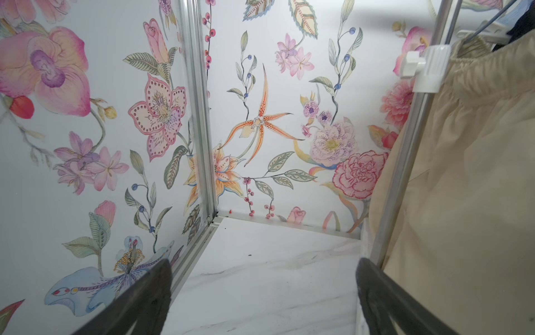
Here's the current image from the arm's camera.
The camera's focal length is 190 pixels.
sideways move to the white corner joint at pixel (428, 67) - right by 0.20 meters
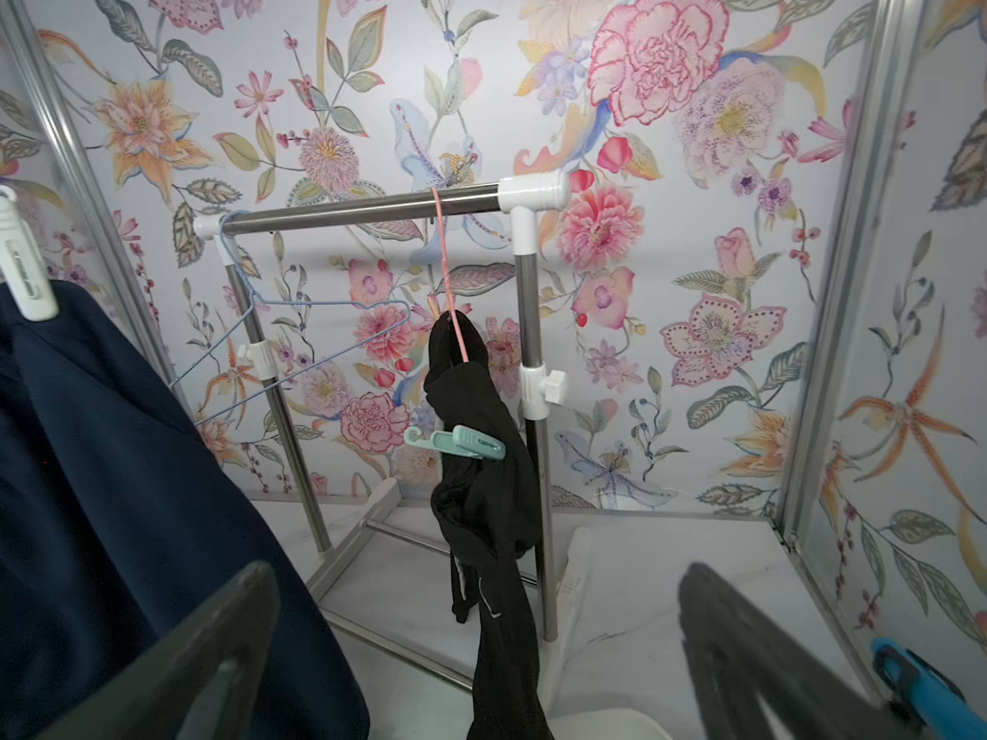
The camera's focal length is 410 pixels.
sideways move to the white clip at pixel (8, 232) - left by 0.23 meters
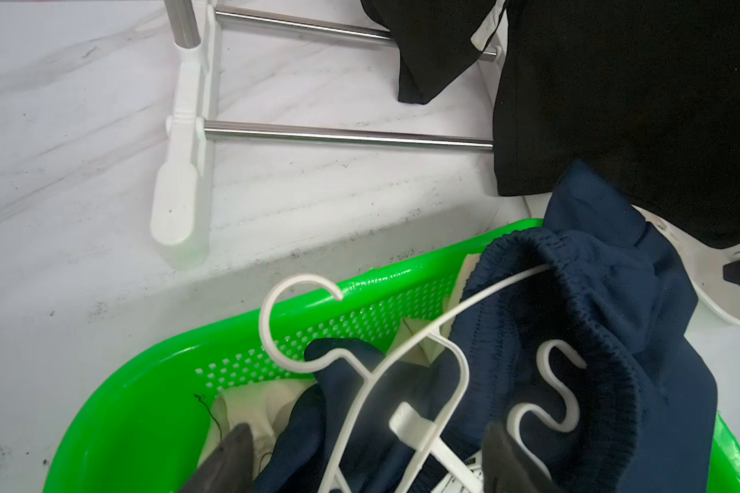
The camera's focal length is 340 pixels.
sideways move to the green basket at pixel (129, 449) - left by 0.13 meters
